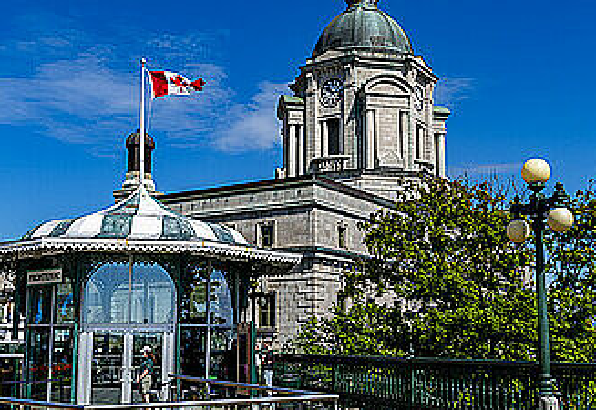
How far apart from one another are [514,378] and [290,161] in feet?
173

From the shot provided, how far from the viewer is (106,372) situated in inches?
616

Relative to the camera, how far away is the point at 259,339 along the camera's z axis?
43.6 meters

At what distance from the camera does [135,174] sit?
58.3m

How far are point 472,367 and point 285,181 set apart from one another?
3367cm

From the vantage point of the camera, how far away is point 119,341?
1579cm

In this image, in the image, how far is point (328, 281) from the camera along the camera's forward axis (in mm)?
43407

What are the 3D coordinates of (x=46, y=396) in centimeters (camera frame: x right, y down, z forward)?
(-507, 387, 1561)

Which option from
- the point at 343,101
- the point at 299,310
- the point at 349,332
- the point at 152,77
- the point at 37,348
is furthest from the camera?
the point at 343,101

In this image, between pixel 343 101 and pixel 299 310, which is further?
pixel 343 101

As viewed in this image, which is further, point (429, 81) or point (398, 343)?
point (429, 81)

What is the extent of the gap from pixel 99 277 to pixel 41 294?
1356 millimetres

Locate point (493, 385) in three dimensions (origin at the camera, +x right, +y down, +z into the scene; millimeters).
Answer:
(2938, 2720, 11296)

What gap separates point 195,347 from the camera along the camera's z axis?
641 inches

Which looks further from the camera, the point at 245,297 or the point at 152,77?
the point at 152,77

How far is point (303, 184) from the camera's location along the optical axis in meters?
44.3

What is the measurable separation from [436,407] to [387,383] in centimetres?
210

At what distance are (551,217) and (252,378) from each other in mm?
9353

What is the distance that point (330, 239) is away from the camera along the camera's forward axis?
4432 centimetres

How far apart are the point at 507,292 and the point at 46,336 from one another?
47.1ft

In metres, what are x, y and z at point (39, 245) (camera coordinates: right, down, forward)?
(-5.06, 0.80, 15.27)

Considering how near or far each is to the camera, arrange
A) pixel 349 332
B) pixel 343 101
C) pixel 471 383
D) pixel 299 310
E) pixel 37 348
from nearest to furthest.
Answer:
1. pixel 471 383
2. pixel 37 348
3. pixel 349 332
4. pixel 299 310
5. pixel 343 101

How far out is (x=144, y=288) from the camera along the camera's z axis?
15949 mm
